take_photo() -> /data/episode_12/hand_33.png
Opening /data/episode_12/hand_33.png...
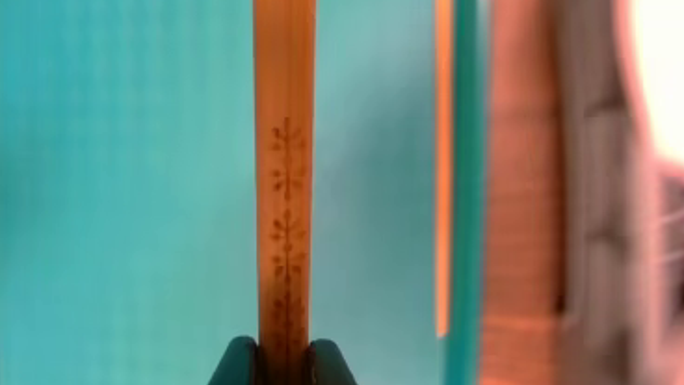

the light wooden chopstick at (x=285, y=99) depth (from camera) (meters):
0.08
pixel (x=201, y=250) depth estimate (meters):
0.35
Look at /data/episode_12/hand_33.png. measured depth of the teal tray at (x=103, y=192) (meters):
0.35
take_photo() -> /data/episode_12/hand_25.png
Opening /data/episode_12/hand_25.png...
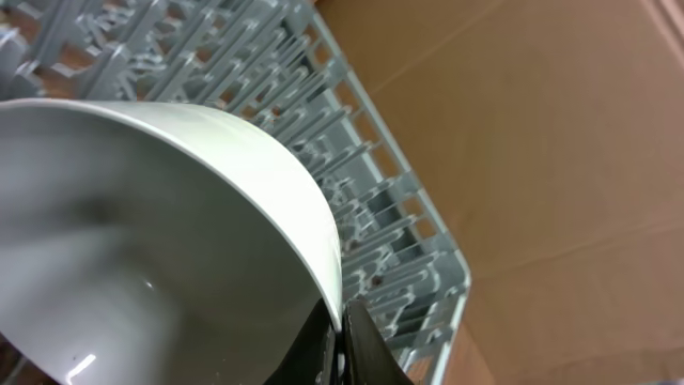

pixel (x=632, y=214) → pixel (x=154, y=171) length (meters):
0.61
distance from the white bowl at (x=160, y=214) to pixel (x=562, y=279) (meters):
0.60
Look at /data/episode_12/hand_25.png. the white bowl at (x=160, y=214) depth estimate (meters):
0.15
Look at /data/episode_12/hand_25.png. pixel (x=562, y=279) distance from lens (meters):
0.55
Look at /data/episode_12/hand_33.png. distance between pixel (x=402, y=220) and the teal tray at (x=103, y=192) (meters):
0.18
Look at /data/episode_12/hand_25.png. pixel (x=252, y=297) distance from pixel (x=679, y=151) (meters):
0.59
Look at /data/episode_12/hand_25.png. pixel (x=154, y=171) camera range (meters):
0.13
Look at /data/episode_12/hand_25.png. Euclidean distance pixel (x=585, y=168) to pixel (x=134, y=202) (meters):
0.58
